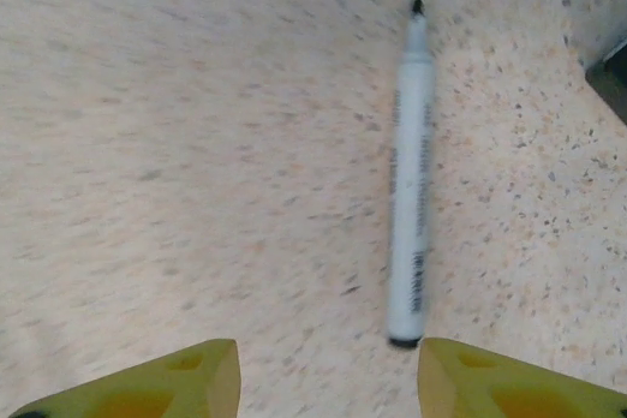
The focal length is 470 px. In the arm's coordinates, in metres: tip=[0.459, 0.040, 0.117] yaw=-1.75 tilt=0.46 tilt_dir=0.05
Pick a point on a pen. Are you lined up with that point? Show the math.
Pen: pixel (408, 242)
Where the gripper would land: (355, 266)
Offset right in the image ≈ 0.022 m
Offset up in the image ≈ 0.012 m
Image right, in the arm's axes = (cos(yaw), sin(yaw)) = (cos(-1.75), sin(-1.75)) = (-0.178, -0.984)
Image up, in the arm's axes = (-sin(yaw), cos(yaw)) = (0.984, -0.178)
Move = offset right × image right + offset up × image up = 0.022 × (-0.178, -0.984) + 0.012 × (0.984, -0.178) = (0.008, -0.024) m
Target = tip + move = (0.459, 0.040) + (0.008, -0.024) = (0.467, 0.016) m
Distance to move = √(0.008² + (-0.024)²) = 0.025 m
Lined up (within 0.02 m)? 0.025 ≥ 0.02, so no
